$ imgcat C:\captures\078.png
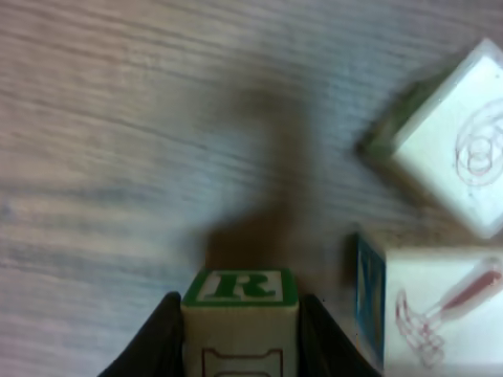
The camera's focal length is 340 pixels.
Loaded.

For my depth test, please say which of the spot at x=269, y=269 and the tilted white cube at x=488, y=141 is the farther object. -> the spot at x=269, y=269
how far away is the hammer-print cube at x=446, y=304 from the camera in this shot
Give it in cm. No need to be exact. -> 8 cm
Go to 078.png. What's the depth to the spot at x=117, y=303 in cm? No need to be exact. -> 12 cm
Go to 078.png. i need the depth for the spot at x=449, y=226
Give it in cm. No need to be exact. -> 10 cm
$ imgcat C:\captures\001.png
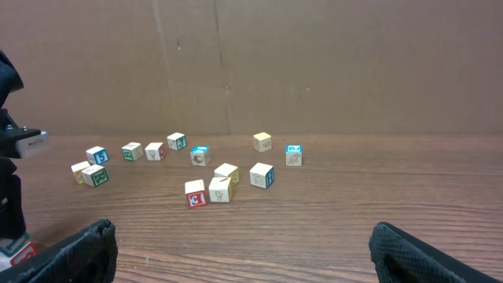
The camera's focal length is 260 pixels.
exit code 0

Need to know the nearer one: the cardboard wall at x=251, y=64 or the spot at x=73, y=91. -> the cardboard wall at x=251, y=64
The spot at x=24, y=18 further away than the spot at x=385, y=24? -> yes
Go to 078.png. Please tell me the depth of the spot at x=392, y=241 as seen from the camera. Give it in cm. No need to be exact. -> 9 cm
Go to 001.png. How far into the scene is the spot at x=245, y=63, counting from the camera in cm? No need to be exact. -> 56 cm
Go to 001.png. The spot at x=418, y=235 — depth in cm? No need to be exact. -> 32 cm
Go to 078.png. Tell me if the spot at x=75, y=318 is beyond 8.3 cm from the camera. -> yes
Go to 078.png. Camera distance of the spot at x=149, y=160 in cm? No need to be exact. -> 11 cm
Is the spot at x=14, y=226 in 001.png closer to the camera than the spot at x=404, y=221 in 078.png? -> no
